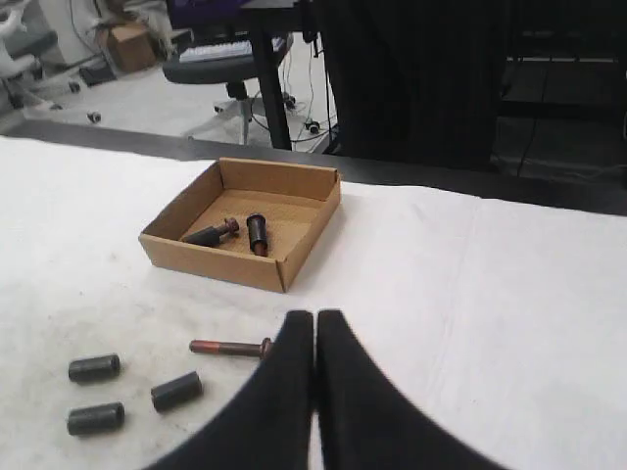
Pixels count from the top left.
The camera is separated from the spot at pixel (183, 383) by 0.35 metres.
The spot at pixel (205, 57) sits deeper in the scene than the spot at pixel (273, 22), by 0.51 metres.
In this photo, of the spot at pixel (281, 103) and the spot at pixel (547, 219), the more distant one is the spot at pixel (281, 103).
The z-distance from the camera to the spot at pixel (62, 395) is 0.37 metres.
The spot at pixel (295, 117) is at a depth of 2.28 metres.
